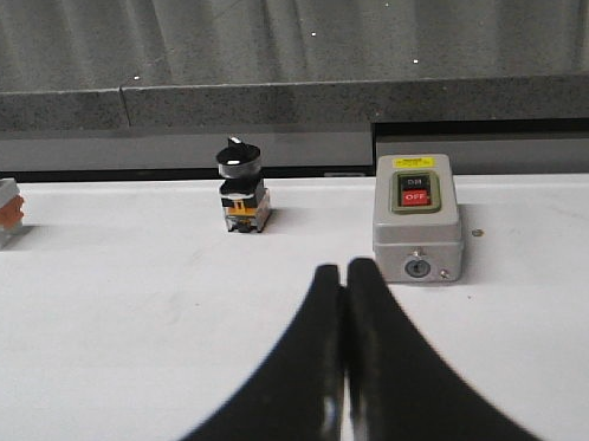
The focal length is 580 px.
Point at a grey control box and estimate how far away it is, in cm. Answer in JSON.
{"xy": [416, 214], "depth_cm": 38.4}
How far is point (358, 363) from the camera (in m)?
0.084
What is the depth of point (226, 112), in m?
0.519
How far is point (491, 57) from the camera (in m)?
0.531
